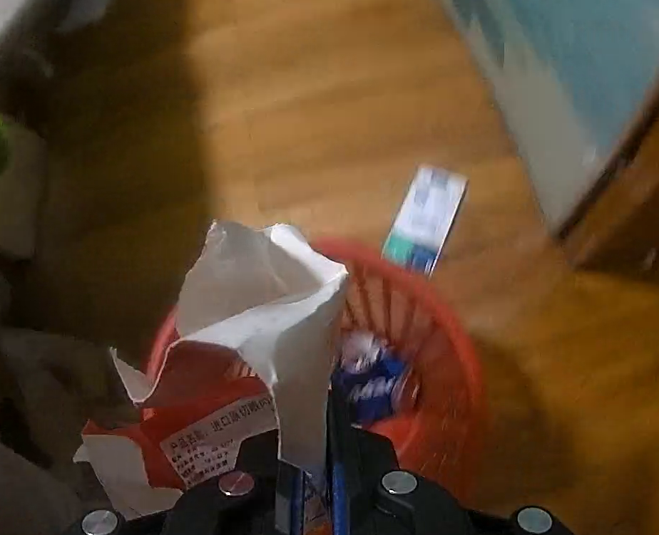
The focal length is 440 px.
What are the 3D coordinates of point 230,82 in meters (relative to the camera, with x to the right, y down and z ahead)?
(-0.187, -0.360, 0.783)

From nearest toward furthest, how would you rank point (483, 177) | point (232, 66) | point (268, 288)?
point (268, 288) < point (483, 177) < point (232, 66)

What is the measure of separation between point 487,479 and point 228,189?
0.606 metres

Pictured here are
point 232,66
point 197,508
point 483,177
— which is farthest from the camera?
point 232,66

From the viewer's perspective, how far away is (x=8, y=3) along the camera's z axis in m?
0.448

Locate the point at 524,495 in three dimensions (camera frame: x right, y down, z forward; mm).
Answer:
(283, 319, 521)

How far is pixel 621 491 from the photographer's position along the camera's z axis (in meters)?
0.491

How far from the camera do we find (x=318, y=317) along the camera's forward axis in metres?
0.097

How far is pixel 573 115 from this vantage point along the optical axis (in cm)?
40.5

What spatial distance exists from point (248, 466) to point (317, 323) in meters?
0.036

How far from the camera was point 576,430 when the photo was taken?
1.748 feet

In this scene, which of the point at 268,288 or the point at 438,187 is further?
the point at 438,187

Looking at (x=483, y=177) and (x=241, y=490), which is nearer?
(x=241, y=490)

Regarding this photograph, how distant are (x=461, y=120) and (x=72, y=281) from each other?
2.491ft

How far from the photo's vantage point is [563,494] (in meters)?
0.510

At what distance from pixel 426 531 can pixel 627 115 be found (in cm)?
38.5

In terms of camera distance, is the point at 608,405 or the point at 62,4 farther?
the point at 62,4

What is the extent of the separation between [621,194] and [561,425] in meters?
0.338

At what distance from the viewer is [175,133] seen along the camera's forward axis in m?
0.774

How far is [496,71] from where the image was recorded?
1.969 ft

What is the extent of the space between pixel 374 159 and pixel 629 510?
694mm

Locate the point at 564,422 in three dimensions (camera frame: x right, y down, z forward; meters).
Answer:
(0.342, 0.217, 0.539)

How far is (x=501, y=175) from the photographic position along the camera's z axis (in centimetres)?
64.0
